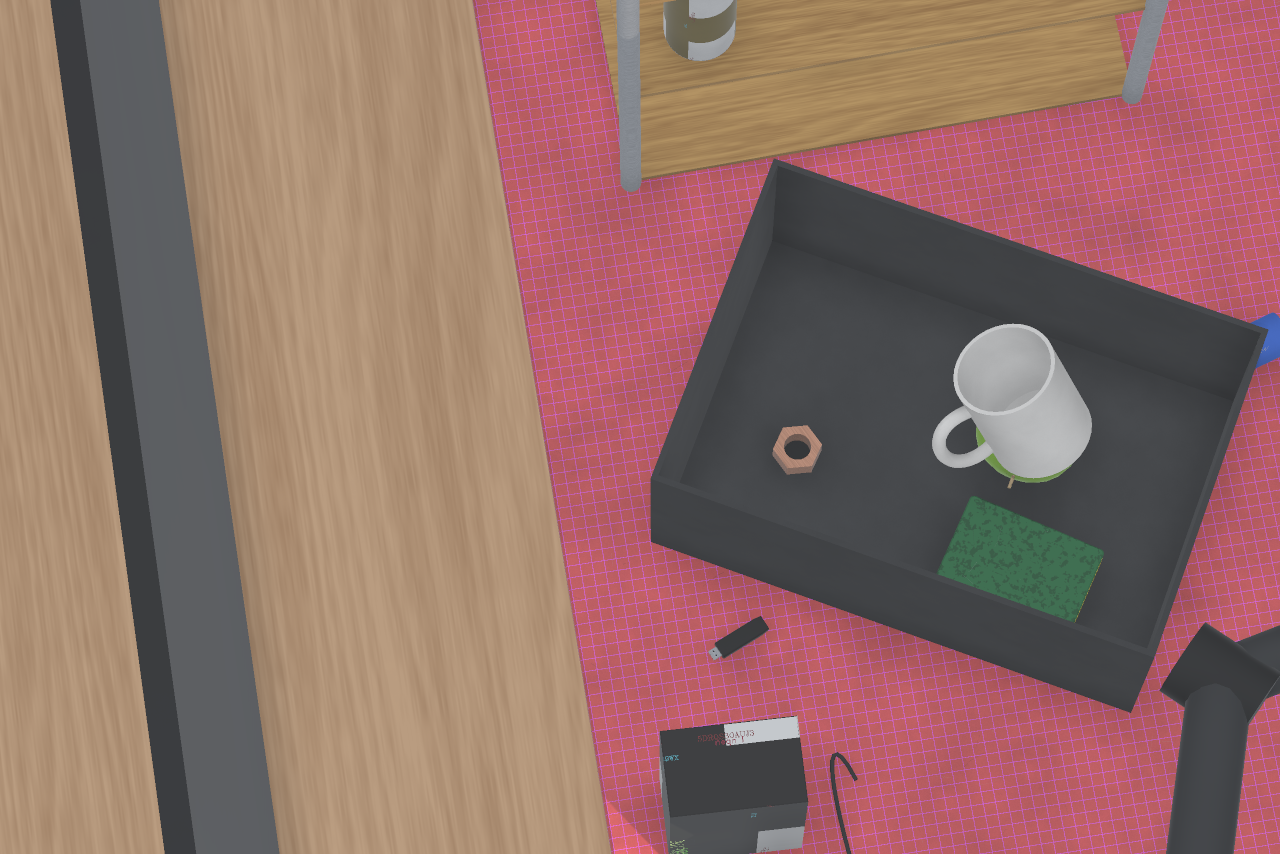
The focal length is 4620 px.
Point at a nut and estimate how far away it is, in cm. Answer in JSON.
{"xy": [801, 436], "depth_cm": 347.7}
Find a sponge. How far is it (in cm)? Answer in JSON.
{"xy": [1020, 560], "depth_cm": 343.3}
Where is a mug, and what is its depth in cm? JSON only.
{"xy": [1016, 404], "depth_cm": 341.0}
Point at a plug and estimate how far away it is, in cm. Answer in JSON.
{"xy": [739, 638], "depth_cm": 343.9}
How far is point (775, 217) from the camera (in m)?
3.483
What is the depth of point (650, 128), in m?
3.560
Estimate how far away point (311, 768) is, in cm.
407.5
